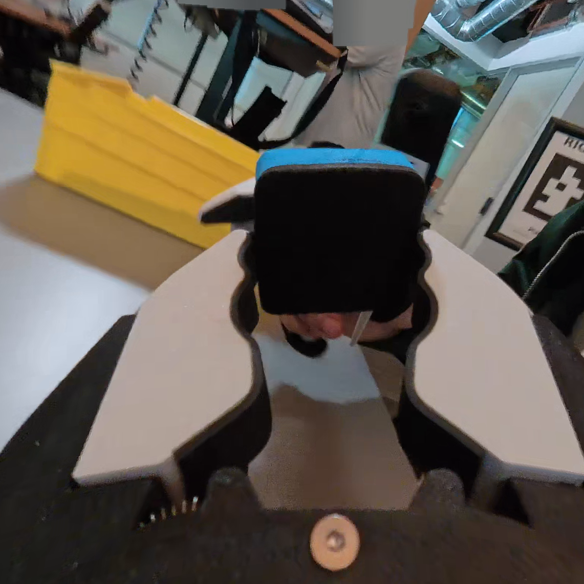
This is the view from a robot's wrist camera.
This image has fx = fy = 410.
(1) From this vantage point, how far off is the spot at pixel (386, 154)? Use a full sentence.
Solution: In camera coordinates, the spot at pixel (386, 154) has a depth of 0.116 m.
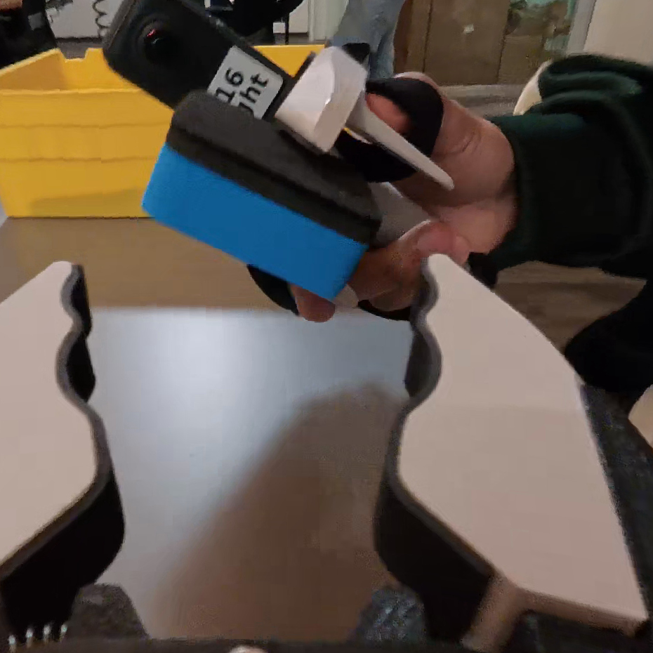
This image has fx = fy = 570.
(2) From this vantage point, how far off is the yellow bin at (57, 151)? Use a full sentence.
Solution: In camera coordinates, the yellow bin at (57, 151) has a depth of 0.397 m.
